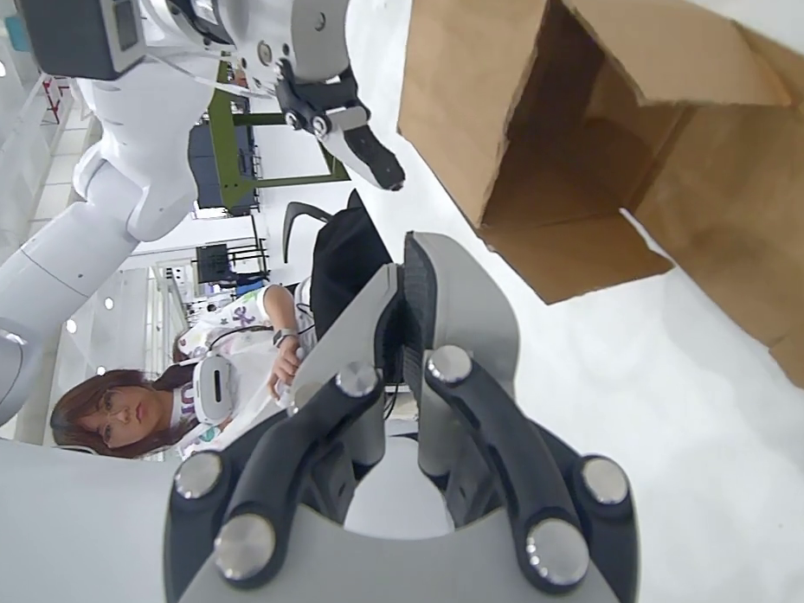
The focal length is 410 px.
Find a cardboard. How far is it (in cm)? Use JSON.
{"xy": [571, 98], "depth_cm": 18.5}
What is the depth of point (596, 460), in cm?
6.9
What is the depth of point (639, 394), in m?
0.201
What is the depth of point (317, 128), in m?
0.222
